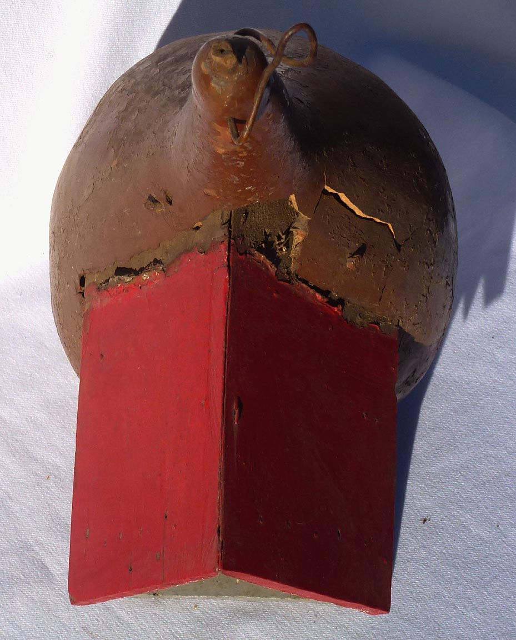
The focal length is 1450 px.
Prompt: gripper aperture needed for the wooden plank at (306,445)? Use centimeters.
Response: 8.2 cm

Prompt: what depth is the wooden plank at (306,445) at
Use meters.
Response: 0.699 m

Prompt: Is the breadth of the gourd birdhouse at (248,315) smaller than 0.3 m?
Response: yes

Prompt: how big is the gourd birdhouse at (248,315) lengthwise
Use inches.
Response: 10.7 in

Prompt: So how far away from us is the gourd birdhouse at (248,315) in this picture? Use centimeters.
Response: 68.1 cm

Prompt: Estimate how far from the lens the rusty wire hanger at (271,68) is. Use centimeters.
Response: 61.3 cm

